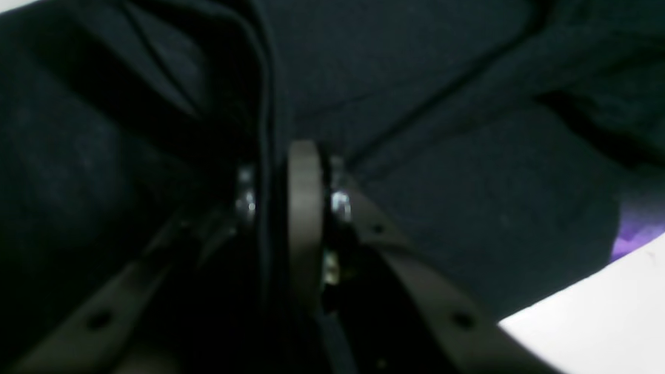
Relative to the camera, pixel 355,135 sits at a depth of 0.160 meters.
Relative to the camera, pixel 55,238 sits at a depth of 0.126 meters.
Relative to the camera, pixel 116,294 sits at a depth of 0.065 meters.
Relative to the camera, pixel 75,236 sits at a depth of 0.127 meters.
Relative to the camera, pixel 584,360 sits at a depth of 0.185 meters.
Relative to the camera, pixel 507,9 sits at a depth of 0.177 meters.
